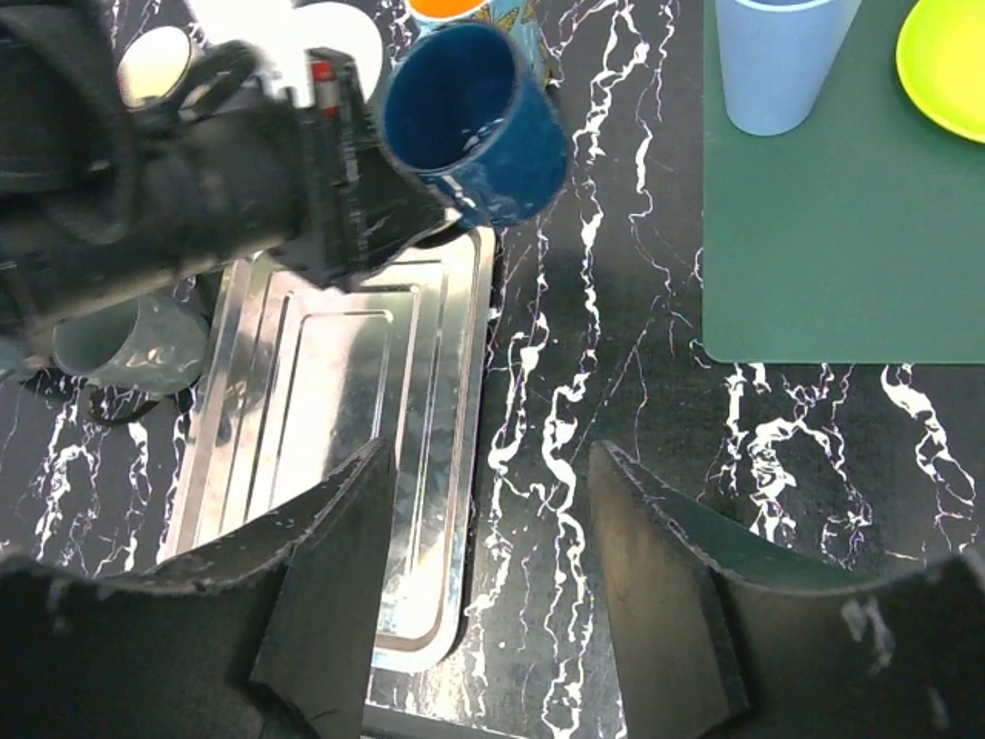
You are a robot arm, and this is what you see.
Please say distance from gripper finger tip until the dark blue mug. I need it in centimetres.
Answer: About 27.1 cm.
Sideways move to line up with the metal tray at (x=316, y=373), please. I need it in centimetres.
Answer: 14.9 cm to the left.
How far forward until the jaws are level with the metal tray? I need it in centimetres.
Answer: About 24.4 cm.
